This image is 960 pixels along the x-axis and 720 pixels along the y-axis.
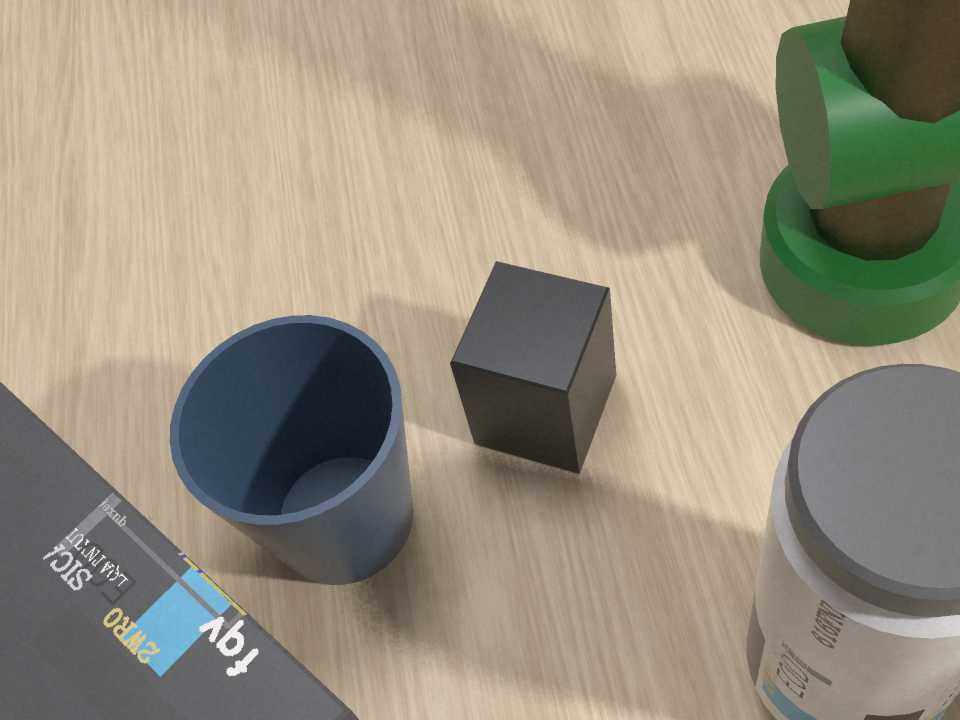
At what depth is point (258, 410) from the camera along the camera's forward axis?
41.7cm

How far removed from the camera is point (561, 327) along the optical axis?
1.319 feet

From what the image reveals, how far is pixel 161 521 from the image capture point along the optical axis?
45.4 centimetres

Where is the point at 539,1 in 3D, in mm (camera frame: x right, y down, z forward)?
(29, -172, 573)

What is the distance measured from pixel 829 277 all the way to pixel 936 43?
112 mm

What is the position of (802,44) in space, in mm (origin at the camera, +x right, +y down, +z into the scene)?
(101, -99, 375)

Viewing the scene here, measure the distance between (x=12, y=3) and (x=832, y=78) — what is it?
17.78 inches

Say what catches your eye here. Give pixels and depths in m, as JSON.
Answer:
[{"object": "cup", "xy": [300, 445], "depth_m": 0.441}]

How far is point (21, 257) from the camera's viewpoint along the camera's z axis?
533 millimetres

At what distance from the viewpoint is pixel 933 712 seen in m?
0.339

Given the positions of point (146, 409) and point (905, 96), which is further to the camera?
point (146, 409)

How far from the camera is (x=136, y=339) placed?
0.501 m

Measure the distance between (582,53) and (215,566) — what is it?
0.285 metres

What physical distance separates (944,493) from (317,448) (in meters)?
0.243

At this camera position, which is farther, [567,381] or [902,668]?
[567,381]

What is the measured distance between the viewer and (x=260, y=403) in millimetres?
416

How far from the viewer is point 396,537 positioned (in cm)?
42.0
